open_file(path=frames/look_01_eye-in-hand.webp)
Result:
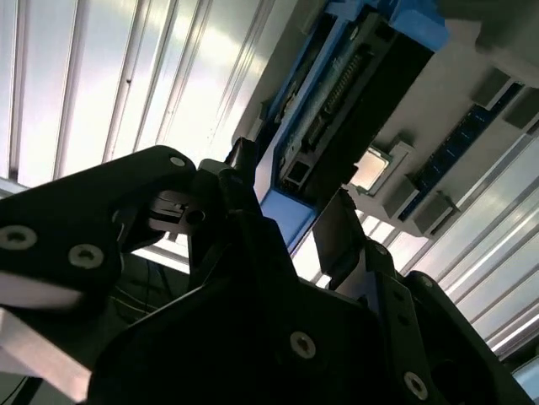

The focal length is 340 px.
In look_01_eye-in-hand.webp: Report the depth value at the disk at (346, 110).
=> approximately 4.6 inches
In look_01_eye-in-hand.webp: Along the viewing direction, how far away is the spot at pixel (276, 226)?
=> approximately 3.7 inches
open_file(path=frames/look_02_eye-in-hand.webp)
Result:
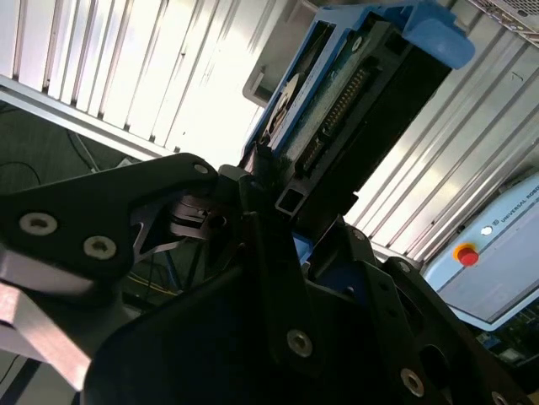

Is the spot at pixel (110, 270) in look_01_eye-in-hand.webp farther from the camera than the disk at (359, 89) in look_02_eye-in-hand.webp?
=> no
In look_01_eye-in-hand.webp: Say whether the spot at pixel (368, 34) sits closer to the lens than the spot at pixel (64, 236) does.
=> no
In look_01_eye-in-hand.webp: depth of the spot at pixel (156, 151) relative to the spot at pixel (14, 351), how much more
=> approximately 1.6 inches
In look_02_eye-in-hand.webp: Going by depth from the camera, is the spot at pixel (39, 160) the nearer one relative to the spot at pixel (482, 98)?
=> no
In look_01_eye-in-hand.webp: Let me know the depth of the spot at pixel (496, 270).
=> approximately 13.9 inches
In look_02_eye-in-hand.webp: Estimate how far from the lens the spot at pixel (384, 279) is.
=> approximately 3.9 inches
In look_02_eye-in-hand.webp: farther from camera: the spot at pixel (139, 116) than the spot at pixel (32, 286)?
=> yes
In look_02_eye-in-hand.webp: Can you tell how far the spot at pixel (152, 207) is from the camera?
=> approximately 3.6 inches
